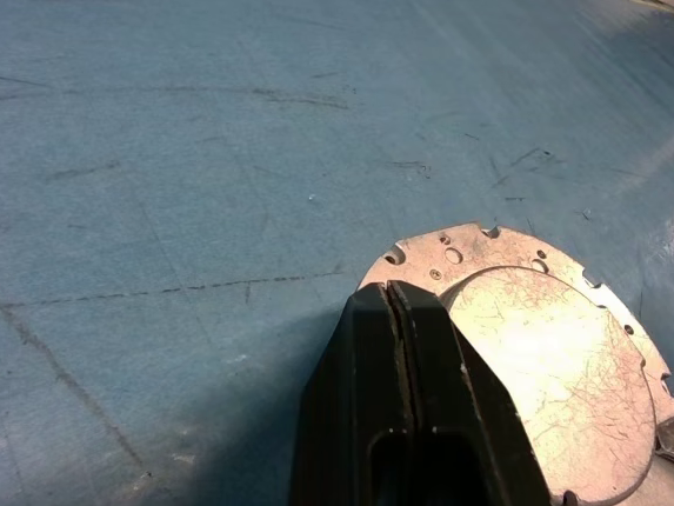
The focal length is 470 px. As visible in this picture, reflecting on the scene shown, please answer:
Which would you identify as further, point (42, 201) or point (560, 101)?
point (560, 101)

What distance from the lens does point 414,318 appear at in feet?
0.26

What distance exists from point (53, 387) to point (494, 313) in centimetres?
10.1

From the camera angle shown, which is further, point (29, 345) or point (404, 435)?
point (29, 345)

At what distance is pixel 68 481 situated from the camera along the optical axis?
92 millimetres

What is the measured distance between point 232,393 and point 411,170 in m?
0.12

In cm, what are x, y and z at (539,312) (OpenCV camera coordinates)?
(5.1, 1.5, 11.6)

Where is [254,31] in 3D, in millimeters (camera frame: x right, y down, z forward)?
(-38, -102, 212)

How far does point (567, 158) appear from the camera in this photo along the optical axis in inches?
10.75

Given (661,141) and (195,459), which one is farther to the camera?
(661,141)

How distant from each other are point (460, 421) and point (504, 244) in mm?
82

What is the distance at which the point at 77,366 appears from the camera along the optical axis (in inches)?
4.12

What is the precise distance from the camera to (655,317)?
0.22 metres

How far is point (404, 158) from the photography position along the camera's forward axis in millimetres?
203

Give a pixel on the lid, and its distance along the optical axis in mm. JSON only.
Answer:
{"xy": [535, 361], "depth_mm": 106}

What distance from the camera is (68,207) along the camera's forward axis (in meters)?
0.13

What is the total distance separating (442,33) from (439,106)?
8.9 centimetres

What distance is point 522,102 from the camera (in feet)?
0.96
